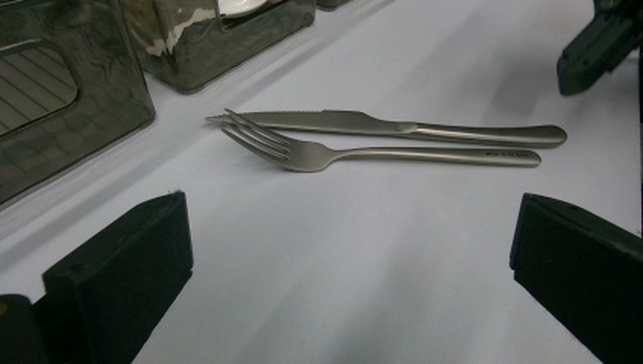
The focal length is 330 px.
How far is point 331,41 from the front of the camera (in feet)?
0.916

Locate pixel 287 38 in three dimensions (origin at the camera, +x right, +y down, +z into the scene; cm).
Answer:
(-2.8, -12.0, 27.3)

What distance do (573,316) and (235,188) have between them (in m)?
0.145

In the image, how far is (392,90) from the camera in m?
0.242

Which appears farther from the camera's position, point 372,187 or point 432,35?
point 432,35

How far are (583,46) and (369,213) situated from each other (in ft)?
0.500

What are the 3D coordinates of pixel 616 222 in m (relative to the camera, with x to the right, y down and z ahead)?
(0.165, 0.022, 0.182)

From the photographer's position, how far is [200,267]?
0.474ft

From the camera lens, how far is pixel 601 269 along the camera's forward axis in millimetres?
63

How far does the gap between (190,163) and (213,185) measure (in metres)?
0.021

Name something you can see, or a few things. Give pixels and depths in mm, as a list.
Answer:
- fork [364,155]: 194 mm

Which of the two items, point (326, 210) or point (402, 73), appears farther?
point (402, 73)

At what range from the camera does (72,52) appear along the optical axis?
0.469ft

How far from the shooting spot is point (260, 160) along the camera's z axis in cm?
18.7

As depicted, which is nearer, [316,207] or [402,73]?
[316,207]

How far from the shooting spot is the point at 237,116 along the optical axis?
199 mm

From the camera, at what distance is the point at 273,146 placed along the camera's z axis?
188 mm

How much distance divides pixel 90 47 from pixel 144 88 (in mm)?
36
